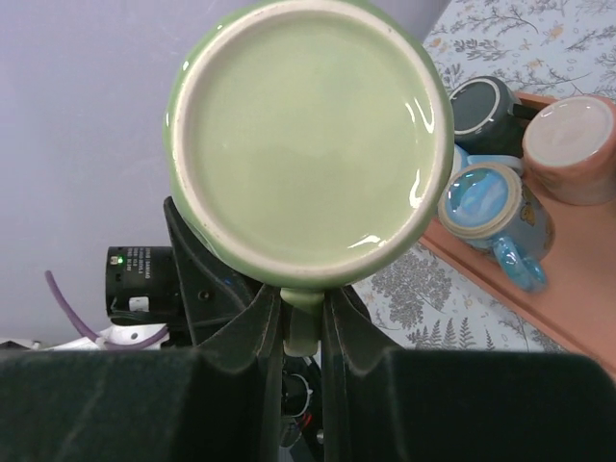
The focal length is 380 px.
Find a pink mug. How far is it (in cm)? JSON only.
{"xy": [570, 139], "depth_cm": 35.0}
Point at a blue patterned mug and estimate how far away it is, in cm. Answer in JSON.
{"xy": [488, 209], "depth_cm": 36.1}
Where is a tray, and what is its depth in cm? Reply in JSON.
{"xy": [574, 312], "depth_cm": 38.3}
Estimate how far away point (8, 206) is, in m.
0.570
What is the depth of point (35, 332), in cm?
68.9
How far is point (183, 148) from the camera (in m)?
0.094
